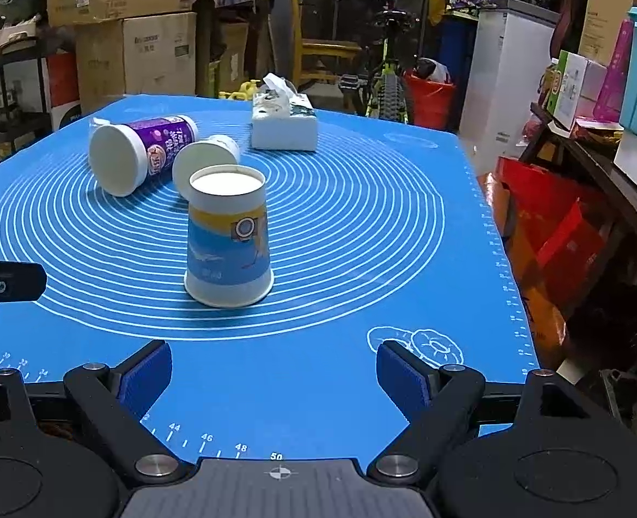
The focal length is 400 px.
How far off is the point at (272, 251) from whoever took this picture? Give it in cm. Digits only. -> 35.8
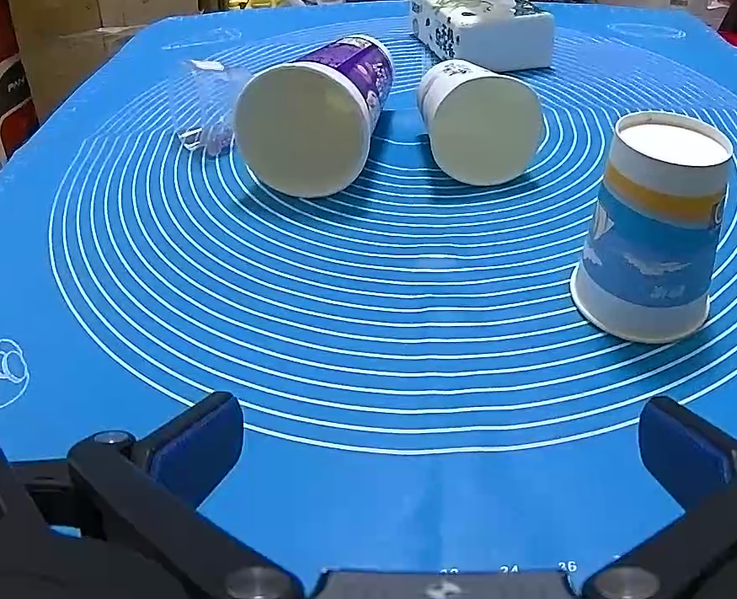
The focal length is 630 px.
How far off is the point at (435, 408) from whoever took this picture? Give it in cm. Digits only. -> 24.9
